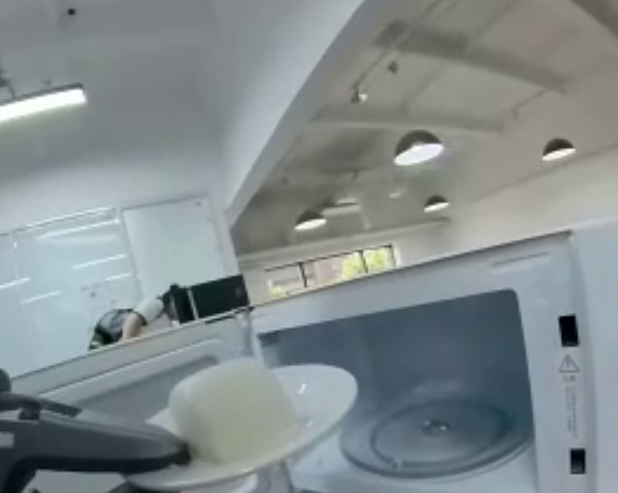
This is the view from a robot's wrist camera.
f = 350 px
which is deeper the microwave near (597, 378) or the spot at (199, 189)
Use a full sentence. In terms of distance to the camera, between the microwave near (597, 378) and the spot at (199, 189) the larger belongs to the spot at (199, 189).
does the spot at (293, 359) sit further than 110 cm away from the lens No
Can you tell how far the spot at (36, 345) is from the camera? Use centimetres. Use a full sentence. The distance between the lens and the spot at (36, 345) is 285 cm.
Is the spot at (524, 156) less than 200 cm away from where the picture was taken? No
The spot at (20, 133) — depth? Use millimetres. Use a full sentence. The spot at (20, 133) appears at a camera distance of 3037 mm.
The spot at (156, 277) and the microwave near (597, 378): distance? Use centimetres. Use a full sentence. The microwave near (597, 378) lies at a distance from the spot at (156, 277) of about 368 cm.
